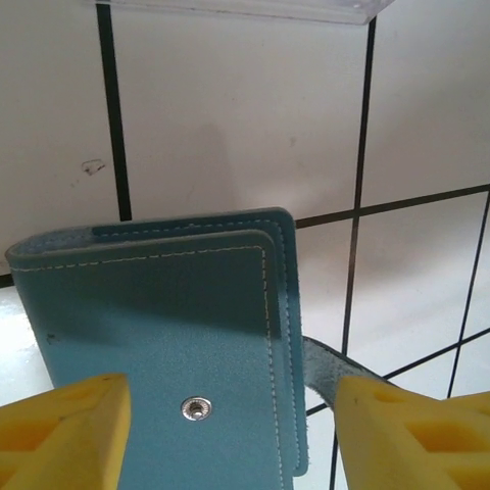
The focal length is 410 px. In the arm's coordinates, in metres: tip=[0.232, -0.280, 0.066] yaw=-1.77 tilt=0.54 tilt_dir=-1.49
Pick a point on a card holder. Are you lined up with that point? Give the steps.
Card holder: at (157, 306)
Where the gripper would land: (201, 360)
Error right in the image ≈ -0.010 m
Error up in the image ≈ 0.015 m
Image right, in the arm's axes = (cos(yaw), sin(yaw)) = (cos(-1.77), sin(-1.77)) = (-0.198, -0.980)
Image up, in the arm's axes = (-sin(yaw), cos(yaw)) = (0.980, -0.198)
Move = error right × image right + error up × image up = -0.010 × (-0.198, -0.980) + 0.015 × (0.980, -0.198) = (0.017, 0.007) m
Target = tip + move = (0.232, -0.280) + (0.017, 0.007) = (0.249, -0.273) m
Length of the move = √(0.017² + 0.007²) = 0.018 m
Lined up (within 0.02 m)? 0.018 < 0.02, so yes
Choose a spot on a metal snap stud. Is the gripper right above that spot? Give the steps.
Metal snap stud: at (195, 408)
Where the gripper would land: (201, 360)
Error right in the image ≈ 0.000 m
Error up in the image ≈ -0.018 m
Image right, in the arm's axes = (cos(yaw), sin(yaw)) = (cos(-1.77), sin(-1.77)) = (-0.198, -0.980)
Image up, in the arm's axes = (-sin(yaw), cos(yaw)) = (0.980, -0.198)
Move = error right × image right + error up × image up = 0.000 × (-0.198, -0.980) + (-0.018) × (0.980, -0.198) = (-0.018, 0.004) m
Target = tip + move = (0.232, -0.280) + (-0.018, 0.004) = (0.214, -0.276) m
Length of the move = √((-0.018)² + 0.004²) = 0.018 m
Lined up (within 0.02 m)? 0.018 < 0.02, so yes
